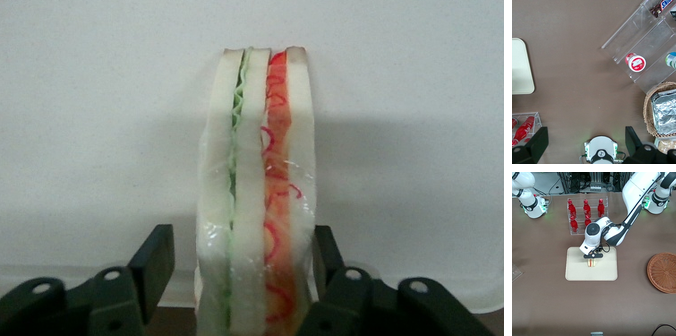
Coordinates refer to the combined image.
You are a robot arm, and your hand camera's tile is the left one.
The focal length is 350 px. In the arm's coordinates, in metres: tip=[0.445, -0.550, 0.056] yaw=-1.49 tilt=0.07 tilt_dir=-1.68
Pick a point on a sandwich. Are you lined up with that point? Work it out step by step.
Sandwich: pixel (255, 178)
Going straight down, the gripper lands at: (245, 238)
Gap right in the image ~ 0.006 m
Gap up in the image ~ 0.034 m
Image right, in the arm's axes = (cos(yaw), sin(yaw)) = (cos(-1.49), sin(-1.49)) = (0.081, -0.997)
Image up, in the arm's axes = (-sin(yaw), cos(yaw)) = (0.997, 0.081)
Move = gap right * image right + gap up * image up = 0.006 * (0.081, -0.997) + 0.034 * (0.997, 0.081) = (0.034, -0.003) m
Target = tip + move = (0.445, -0.550) + (0.034, -0.003) = (0.479, -0.553) m
Distance to move = sqrt(0.034**2 + (-0.003)**2) = 0.034 m
Lined up (within 0.02 m)? 0.034 >= 0.02, so no
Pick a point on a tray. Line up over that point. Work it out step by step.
Tray: pixel (412, 42)
Going straight down, the gripper lands at: (245, 238)
Gap right in the image ~ 0.098 m
Gap up in the image ~ 0.092 m
Image right, in the arm's axes = (cos(yaw), sin(yaw)) = (cos(-1.49), sin(-1.49)) = (0.081, -0.997)
Image up, in the arm's axes = (-sin(yaw), cos(yaw)) = (0.997, 0.081)
Move = gap right * image right + gap up * image up = 0.098 * (0.081, -0.997) + 0.092 * (0.997, 0.081) = (0.100, -0.090) m
Target = tip + move = (0.445, -0.550) + (0.100, -0.090) = (0.545, -0.640) m
Distance to move = sqrt(0.100**2 + (-0.090)**2) = 0.135 m
Lined up before the move (within 0.02 m)? 0.135 >= 0.02, so no
